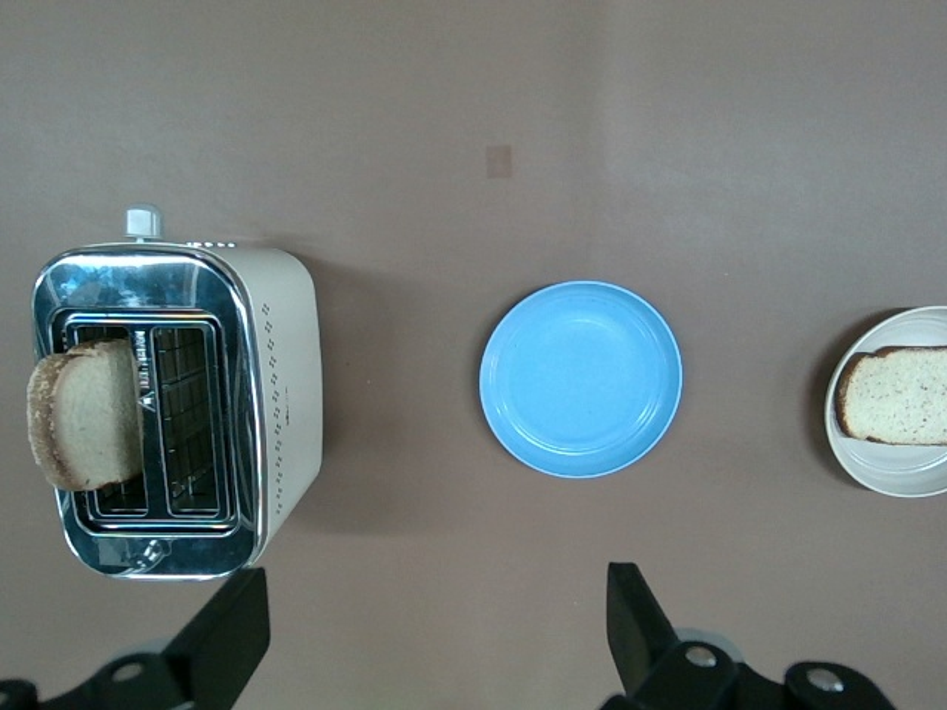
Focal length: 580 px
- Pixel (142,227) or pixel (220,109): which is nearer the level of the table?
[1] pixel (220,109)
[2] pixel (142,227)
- [1] pixel (220,109)
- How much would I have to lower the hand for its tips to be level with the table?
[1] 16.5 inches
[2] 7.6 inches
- [1] 16.5 inches
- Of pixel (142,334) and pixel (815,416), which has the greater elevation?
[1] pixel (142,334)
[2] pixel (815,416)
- [1] pixel (142,334)
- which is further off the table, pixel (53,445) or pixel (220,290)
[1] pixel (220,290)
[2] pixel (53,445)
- [2] pixel (53,445)
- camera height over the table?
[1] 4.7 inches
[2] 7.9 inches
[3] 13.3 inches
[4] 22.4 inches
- [4] 22.4 inches
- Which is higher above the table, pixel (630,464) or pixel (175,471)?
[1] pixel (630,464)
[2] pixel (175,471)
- [2] pixel (175,471)
